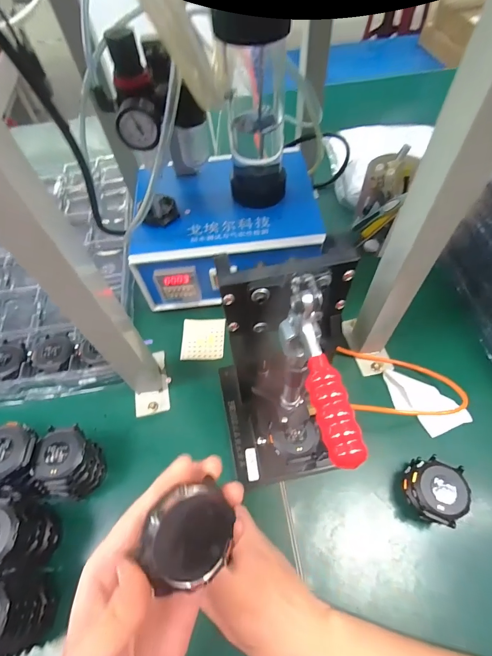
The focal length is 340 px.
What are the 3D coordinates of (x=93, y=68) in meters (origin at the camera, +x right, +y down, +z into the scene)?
(-0.146, -0.248, 0.329)

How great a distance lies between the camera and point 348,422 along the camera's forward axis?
0.18m

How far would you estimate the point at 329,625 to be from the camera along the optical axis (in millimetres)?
270

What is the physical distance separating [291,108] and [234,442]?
477 mm

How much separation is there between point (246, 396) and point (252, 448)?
5.6cm

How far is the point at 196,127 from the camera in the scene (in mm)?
385

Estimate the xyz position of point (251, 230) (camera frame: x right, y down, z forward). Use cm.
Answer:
(0.7, -11.3, 40.1)

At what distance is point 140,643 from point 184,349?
296mm

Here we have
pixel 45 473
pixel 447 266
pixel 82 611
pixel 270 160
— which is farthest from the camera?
pixel 447 266

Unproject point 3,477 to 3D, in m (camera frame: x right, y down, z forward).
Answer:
(-0.215, 0.132, 0.304)

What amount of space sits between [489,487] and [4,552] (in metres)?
0.51

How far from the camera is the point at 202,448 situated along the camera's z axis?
1.321 ft

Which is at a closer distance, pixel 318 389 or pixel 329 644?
pixel 318 389

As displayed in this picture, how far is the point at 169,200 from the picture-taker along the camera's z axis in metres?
0.42

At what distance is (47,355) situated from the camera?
422 millimetres

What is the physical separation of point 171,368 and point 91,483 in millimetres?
151

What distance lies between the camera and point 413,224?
26.1 cm

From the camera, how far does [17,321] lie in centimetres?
47.1

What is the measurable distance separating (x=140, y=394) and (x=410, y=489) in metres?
0.30

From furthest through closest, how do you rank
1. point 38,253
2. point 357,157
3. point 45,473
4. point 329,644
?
point 357,157
point 45,473
point 329,644
point 38,253

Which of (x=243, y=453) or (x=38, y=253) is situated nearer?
(x=38, y=253)

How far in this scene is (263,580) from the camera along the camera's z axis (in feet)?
0.89

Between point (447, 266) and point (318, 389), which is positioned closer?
point (318, 389)
